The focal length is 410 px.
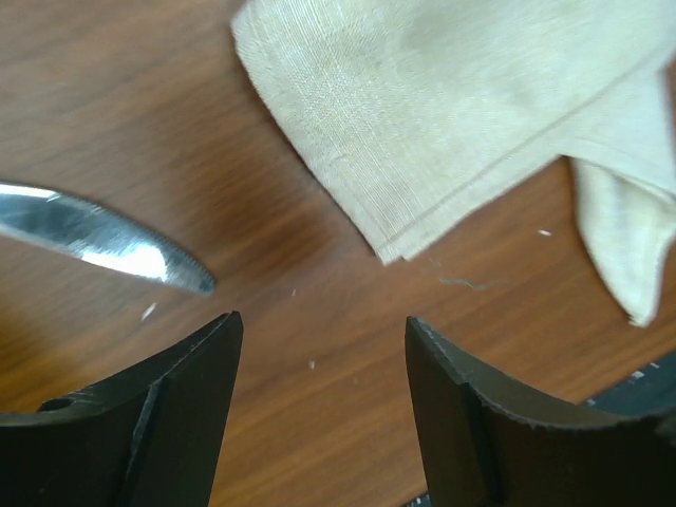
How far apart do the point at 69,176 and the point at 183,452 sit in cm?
12.1

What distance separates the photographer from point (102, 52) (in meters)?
0.15

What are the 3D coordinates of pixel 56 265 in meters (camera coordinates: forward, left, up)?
(0.169, 0.120, -0.004)

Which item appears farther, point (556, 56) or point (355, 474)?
point (355, 474)

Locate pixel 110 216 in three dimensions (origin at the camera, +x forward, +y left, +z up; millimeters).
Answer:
(166, 95, 17)

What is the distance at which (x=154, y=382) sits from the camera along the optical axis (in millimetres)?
85

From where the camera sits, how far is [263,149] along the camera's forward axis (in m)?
0.17

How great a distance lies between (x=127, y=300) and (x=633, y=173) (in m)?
0.27

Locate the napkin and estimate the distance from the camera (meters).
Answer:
(444, 116), 0.190 meters

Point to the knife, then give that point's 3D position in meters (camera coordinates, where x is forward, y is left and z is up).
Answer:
[95, 238], at (0.168, 0.103, 0.008)

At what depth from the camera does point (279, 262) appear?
19.7cm

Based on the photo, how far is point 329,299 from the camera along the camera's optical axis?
213 mm

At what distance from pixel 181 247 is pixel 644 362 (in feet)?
1.13

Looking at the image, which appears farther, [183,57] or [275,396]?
[275,396]

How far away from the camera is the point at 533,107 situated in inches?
7.84

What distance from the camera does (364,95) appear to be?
171 mm

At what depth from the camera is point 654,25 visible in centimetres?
19.8

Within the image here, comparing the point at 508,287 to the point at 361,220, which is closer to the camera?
the point at 361,220

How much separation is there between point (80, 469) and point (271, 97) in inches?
5.12
